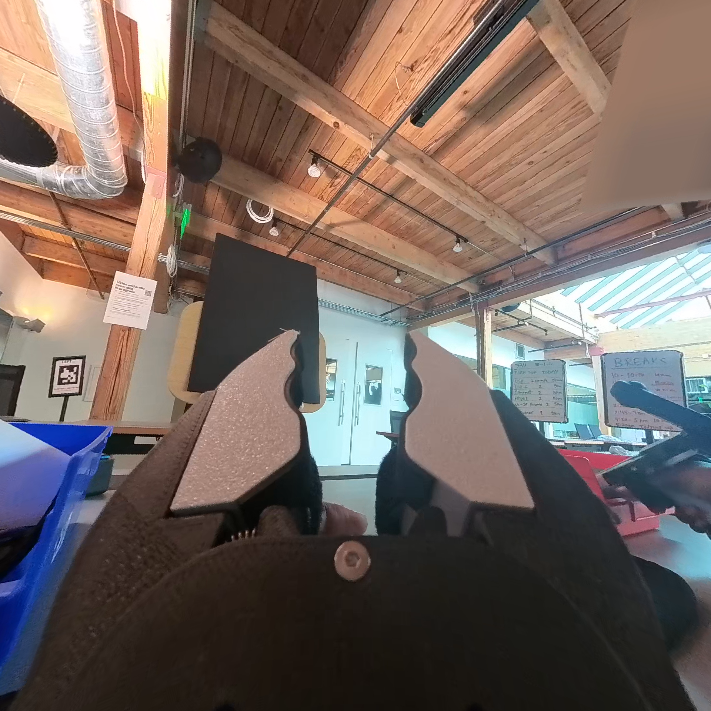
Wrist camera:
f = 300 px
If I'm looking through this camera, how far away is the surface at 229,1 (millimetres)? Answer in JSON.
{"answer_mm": 1954}
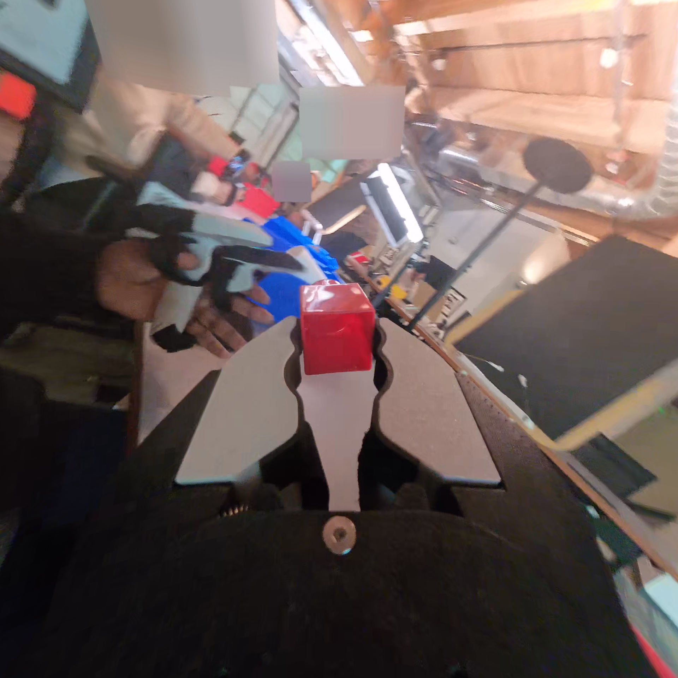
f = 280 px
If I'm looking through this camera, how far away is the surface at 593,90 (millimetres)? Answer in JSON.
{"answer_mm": 2865}
